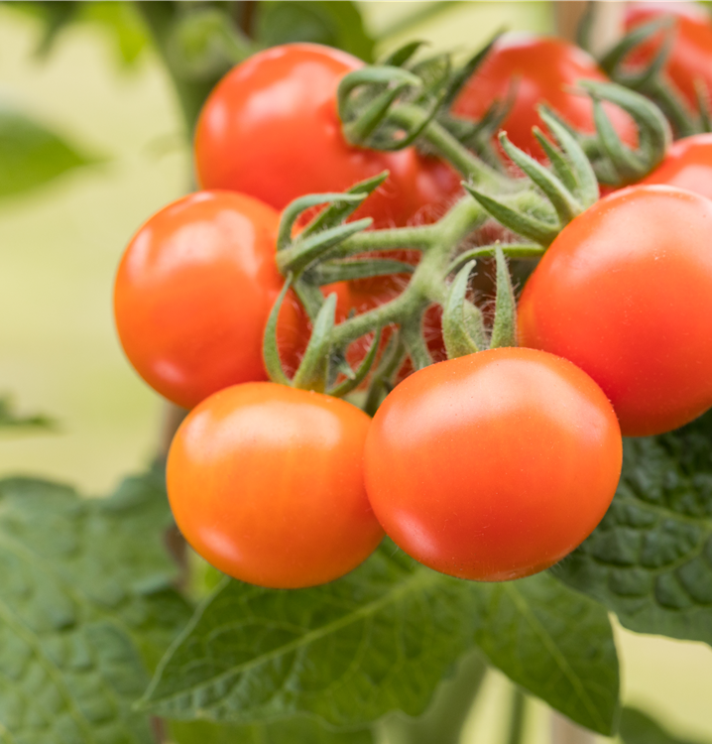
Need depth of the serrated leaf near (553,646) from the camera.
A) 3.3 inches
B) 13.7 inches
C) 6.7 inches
C
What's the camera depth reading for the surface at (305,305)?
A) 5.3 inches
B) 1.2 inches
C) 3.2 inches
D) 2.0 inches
A
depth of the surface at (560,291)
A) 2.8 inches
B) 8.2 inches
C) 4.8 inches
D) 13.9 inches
C
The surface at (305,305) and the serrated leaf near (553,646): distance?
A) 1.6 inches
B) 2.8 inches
B
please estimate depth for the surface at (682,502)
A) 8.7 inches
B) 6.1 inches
B
